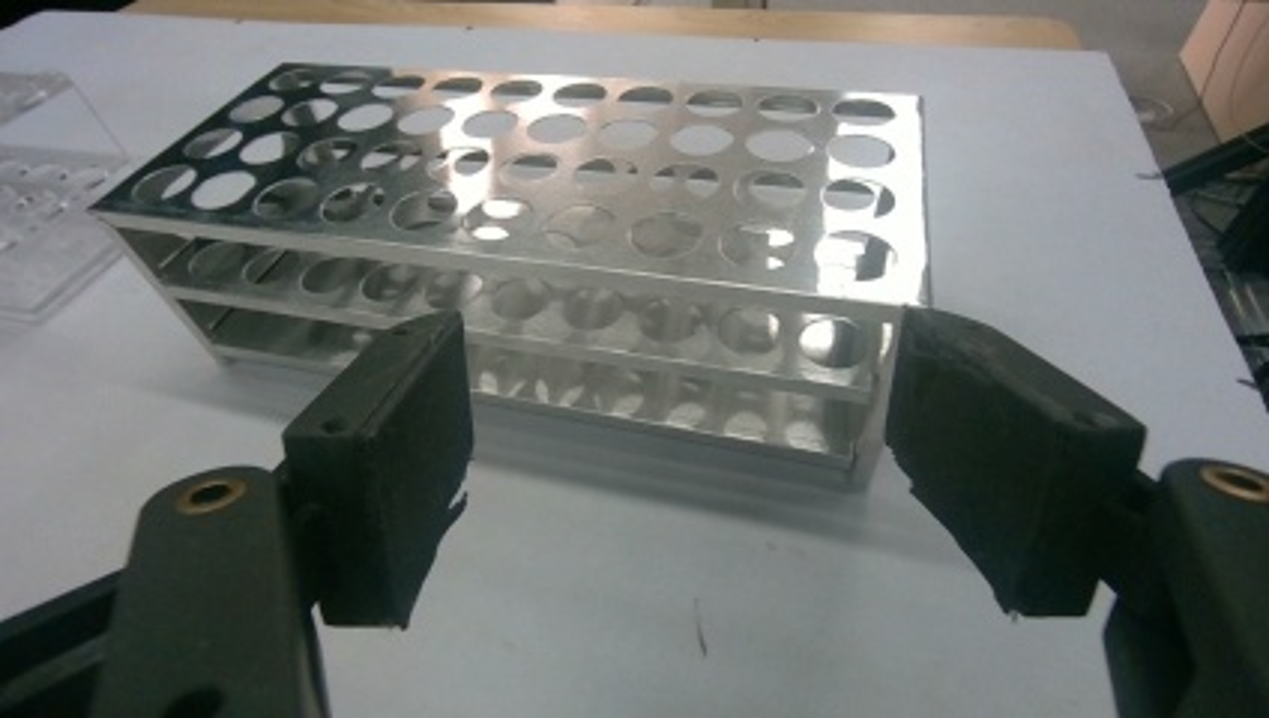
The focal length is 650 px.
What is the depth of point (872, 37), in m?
0.438
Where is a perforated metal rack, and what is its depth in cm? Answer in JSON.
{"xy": [662, 231], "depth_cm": 16.9}
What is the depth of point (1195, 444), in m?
0.199
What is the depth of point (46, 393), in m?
0.250
